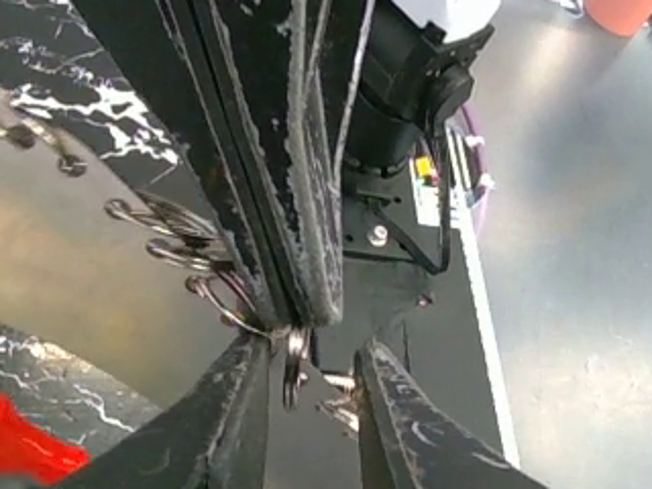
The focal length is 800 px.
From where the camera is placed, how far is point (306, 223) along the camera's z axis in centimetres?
12.2

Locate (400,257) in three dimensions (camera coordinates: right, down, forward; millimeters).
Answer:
(51, 9, 549)

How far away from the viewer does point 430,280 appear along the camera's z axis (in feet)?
1.808

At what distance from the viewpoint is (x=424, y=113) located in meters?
0.506

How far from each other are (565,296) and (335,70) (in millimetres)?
486

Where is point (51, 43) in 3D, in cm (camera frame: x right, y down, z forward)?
(-19.3, -14.2, 56.1)

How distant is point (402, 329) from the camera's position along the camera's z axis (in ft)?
1.709

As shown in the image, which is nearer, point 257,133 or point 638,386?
point 257,133

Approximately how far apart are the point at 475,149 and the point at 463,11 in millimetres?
201

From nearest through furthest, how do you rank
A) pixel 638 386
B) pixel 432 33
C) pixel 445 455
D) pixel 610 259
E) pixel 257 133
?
pixel 445 455 < pixel 257 133 < pixel 432 33 < pixel 638 386 < pixel 610 259

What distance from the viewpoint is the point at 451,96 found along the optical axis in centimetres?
49.0

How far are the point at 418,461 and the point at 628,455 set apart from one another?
1.623 feet

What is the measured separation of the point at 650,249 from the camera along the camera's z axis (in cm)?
65.1

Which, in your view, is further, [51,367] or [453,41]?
[453,41]

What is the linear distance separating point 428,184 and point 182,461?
1.746 feet

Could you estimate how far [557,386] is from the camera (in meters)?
0.539

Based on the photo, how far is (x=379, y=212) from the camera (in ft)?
1.847

